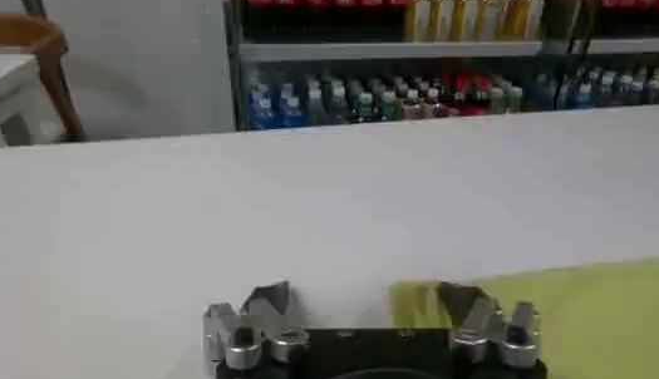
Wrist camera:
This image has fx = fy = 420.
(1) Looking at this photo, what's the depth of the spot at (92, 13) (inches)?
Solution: 57.3 inches.
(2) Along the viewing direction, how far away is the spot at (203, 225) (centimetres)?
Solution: 28.3 centimetres.
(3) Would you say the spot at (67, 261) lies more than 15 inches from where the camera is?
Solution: No.
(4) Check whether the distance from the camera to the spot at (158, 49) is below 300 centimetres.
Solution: Yes.
